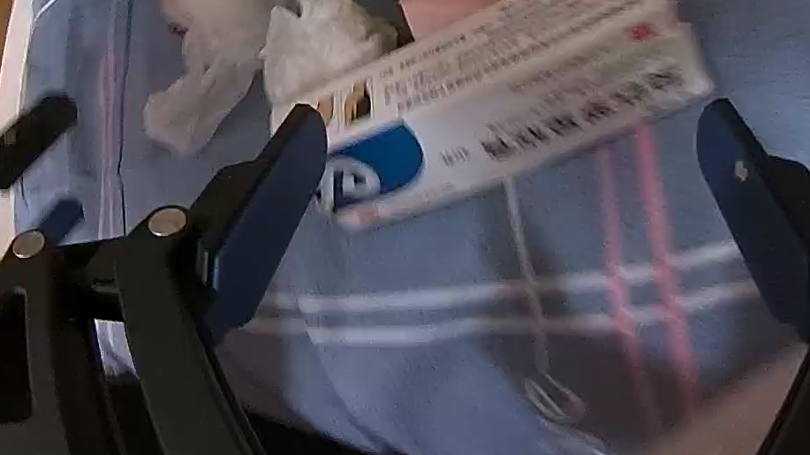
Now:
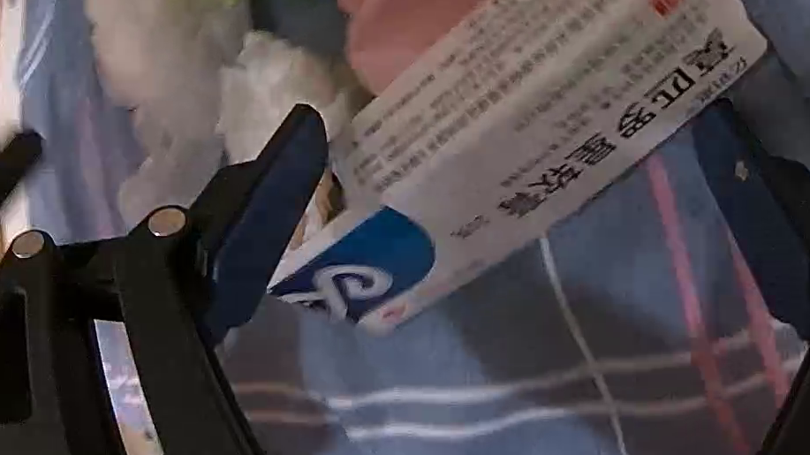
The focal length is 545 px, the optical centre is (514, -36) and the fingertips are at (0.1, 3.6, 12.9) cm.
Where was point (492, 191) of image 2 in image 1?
[481, 131]
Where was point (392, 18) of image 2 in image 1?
out of view
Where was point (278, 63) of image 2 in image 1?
[328, 6]
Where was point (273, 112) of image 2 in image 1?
[315, 44]
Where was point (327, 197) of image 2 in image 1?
[355, 104]
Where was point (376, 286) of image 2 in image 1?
[366, 186]
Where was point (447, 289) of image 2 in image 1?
[419, 204]
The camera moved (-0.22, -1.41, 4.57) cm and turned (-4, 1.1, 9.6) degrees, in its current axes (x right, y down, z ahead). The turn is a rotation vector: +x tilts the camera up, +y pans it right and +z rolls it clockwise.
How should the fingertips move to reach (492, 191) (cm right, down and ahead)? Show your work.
In image 1: (481, 131)
Lens distortion: too large to triangulate
Depth ≈ 10.3 cm
Right of the camera ≈ -0.4 cm
Down from the camera ≈ 4.6 cm
From the fingertips = (right, down, depth) - fingertips = (-0.4, 4.6, 10.3) - (0.1, 3.6, 12.9) = (-0.5, 1.0, -2.6) cm
Between the fingers? maybe
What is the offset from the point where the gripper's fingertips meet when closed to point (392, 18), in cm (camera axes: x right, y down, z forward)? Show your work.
In image 1: out of view, so can't triangulate
Depth ≈ 10.9 cm
Right of the camera = (x - centre x) * depth / focal length = (392 - 514) * 10.9 / 545 = -2.4 cm
Down from the camera = (y - centre y) * depth / focal length = (18 - (-36)) * 10.9 / 545 = 1.1 cm
From the fingertips = (right, down, depth) - fingertips = (-2.4, 1.1, 10.9) - (0.1, 3.6, 12.9) = (-2.5, -2.5, -2.0) cm
Between the fingers? no
